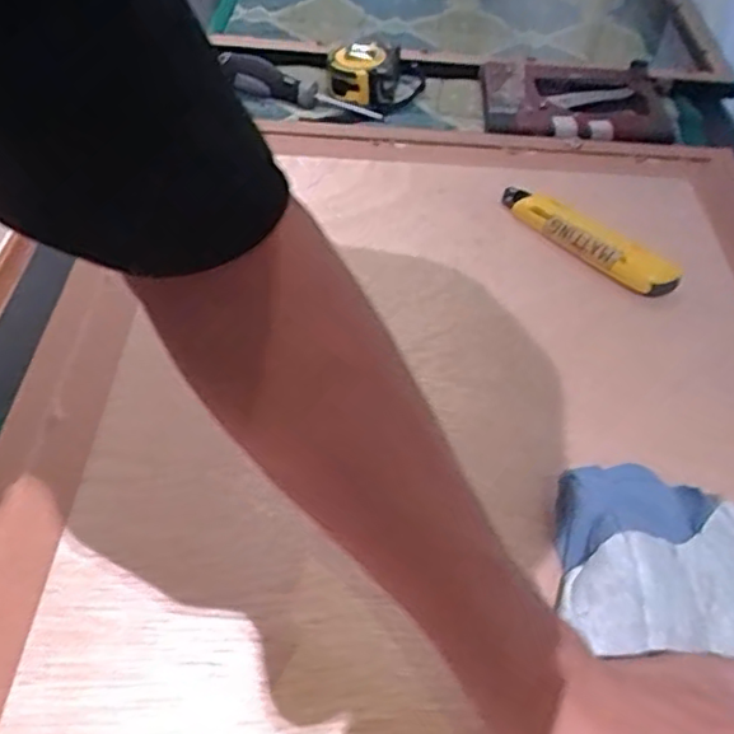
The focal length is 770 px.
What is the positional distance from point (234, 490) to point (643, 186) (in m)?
0.429

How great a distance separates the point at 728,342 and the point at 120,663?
39.4cm

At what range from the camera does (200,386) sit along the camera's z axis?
28.3cm

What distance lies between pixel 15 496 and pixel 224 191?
212 mm

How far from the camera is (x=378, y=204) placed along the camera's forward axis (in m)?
0.586

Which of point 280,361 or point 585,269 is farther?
point 585,269

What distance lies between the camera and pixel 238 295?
10.47 inches

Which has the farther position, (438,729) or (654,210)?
(654,210)

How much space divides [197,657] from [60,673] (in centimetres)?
5.8

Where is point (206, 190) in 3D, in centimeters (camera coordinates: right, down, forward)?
(-5.5, -6.1, 26.5)

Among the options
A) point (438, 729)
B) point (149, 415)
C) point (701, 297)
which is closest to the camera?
point (438, 729)

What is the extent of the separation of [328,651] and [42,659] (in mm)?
125

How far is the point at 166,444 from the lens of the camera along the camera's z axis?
0.413 meters

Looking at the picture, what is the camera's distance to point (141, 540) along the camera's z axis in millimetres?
378

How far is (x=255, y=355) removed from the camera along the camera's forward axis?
0.850ft

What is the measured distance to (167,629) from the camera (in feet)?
1.141

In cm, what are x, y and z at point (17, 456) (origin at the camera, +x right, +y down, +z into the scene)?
(-18.5, 4.7, 40.4)

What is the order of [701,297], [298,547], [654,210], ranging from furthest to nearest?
[654,210], [701,297], [298,547]

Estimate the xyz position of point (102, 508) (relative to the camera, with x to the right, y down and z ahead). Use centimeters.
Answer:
(-13.5, 7.2, 39.0)

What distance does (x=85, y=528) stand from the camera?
0.379 m

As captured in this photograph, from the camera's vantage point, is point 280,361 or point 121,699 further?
point 121,699

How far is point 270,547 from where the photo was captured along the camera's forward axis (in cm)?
37.9

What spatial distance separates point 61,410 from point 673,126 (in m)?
0.547
